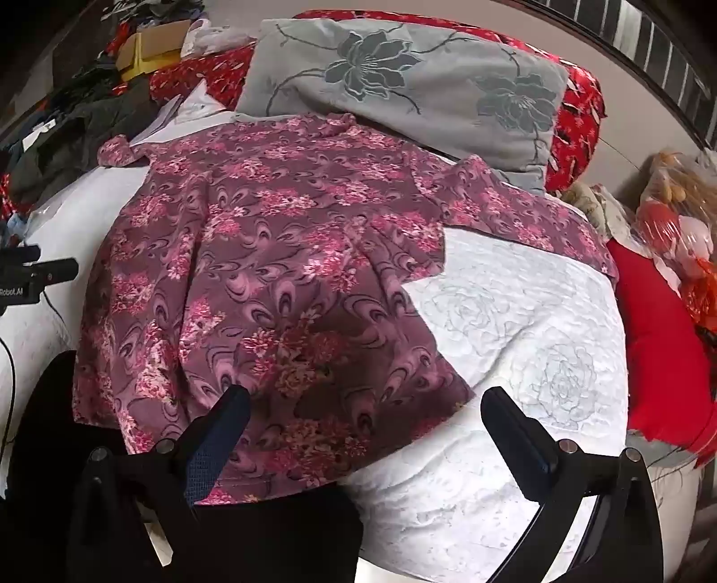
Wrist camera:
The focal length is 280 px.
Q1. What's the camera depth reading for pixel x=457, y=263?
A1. Looks like 25.6 centimetres.

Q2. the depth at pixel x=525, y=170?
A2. It's about 37.0 centimetres away.

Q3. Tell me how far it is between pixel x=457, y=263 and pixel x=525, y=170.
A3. About 29.0 centimetres.

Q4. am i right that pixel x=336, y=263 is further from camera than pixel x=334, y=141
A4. No.

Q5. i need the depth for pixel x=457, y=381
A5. Estimated at 18.4 centimetres.

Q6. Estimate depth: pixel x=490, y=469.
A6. Around 15.7 centimetres.

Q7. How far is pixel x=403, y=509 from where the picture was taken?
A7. It's about 14.7 centimetres away.

